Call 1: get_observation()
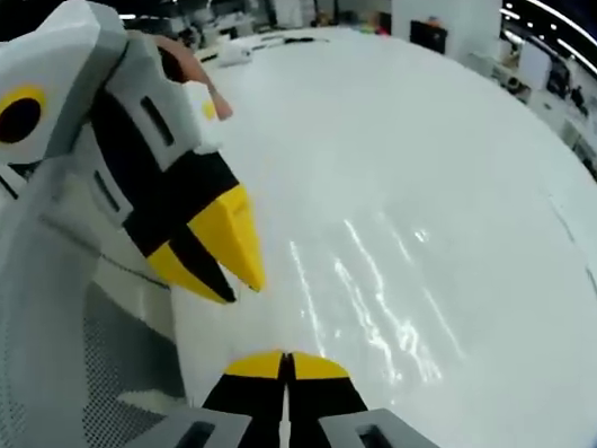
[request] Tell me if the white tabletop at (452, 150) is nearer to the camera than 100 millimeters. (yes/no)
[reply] No.
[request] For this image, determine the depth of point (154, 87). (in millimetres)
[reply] 69 millimeters.
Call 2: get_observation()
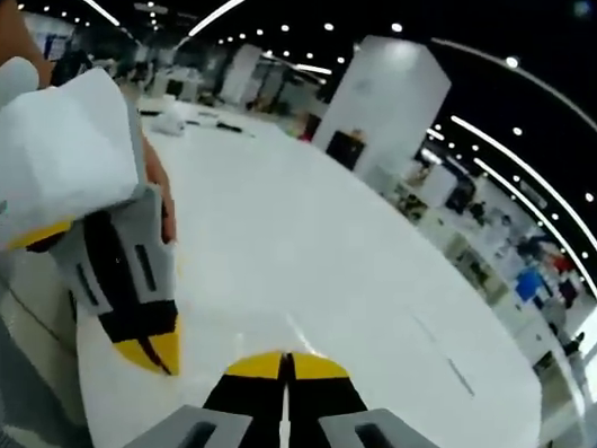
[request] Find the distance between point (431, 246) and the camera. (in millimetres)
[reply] 941 millimeters.
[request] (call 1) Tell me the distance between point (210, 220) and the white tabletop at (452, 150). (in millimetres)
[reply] 364 millimeters.
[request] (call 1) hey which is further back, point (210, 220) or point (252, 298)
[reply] Point (252, 298).
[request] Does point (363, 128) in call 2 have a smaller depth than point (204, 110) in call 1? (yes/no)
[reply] No.
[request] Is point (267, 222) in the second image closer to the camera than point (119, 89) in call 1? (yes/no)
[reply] No.
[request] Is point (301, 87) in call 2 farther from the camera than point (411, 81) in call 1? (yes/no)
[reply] Yes.
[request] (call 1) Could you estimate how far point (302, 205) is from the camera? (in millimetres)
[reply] 247 millimeters.
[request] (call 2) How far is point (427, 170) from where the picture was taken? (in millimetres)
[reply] 2299 millimeters.
